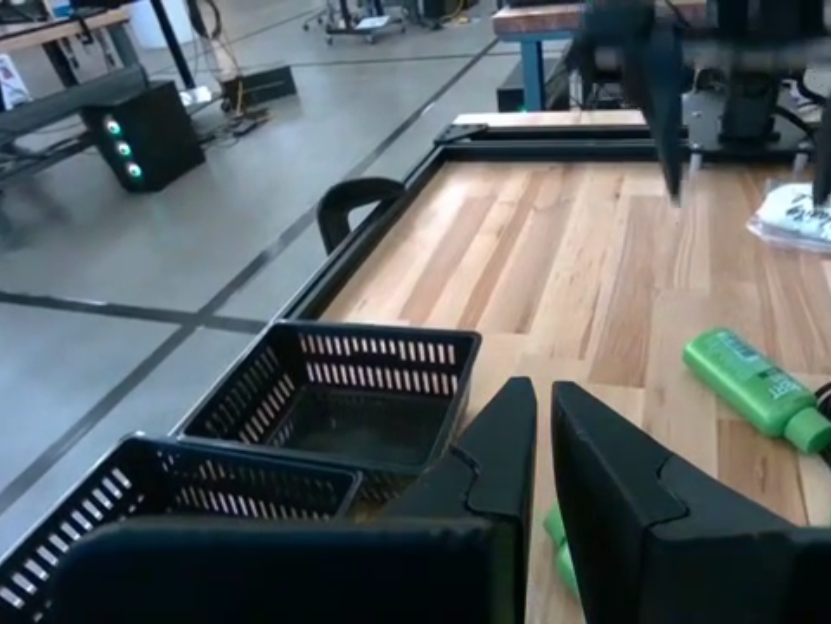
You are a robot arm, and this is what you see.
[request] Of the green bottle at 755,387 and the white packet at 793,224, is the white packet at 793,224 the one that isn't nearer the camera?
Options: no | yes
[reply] yes
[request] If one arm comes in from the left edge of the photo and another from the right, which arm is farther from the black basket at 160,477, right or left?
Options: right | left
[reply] right
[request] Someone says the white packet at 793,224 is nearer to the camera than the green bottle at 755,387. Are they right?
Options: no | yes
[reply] no
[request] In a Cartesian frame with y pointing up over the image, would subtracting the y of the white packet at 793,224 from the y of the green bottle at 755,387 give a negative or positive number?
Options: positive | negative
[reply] negative
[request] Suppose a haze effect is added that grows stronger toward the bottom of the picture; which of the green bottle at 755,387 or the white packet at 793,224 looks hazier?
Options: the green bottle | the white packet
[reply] the green bottle
